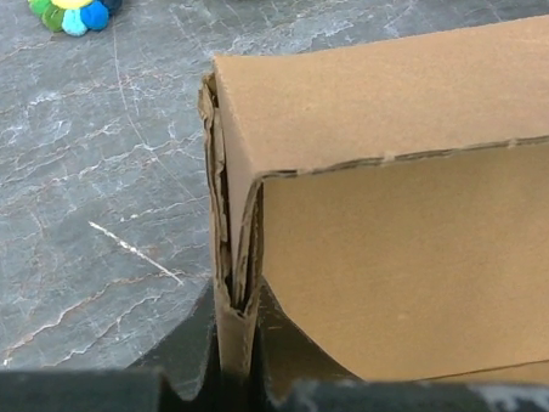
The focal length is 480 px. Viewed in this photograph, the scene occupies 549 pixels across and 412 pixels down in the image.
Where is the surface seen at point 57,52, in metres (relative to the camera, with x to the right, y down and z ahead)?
(-0.146, -0.103, 0.316)

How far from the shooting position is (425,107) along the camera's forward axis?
0.282 feet

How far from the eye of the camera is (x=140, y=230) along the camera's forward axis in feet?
0.880

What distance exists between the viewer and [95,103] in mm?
301

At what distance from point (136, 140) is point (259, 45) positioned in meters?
0.103

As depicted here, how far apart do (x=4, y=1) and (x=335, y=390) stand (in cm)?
39.3

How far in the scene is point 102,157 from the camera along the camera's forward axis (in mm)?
286

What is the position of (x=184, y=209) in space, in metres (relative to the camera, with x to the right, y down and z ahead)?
(-0.052, 0.002, 0.273)

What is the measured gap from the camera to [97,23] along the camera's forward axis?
315mm

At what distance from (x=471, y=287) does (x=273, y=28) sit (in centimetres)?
22.0

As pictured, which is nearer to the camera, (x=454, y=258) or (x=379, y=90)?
(x=379, y=90)

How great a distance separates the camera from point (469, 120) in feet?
0.265

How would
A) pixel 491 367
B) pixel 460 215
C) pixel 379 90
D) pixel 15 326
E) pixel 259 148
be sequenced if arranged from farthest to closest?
pixel 15 326
pixel 491 367
pixel 460 215
pixel 379 90
pixel 259 148

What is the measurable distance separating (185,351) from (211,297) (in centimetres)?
3.3

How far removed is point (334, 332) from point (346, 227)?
0.153 ft

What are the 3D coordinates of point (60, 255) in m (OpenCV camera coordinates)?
(-0.122, 0.028, 0.262)

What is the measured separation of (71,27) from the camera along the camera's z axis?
12.38 inches

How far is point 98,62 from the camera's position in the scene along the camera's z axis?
31.3 centimetres

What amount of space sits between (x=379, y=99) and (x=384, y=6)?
0.894ft

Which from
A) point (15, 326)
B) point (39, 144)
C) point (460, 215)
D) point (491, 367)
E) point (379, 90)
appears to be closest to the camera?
point (379, 90)

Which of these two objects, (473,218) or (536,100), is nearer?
(536,100)

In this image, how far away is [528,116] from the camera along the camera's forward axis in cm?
8.2

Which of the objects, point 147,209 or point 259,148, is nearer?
point 259,148
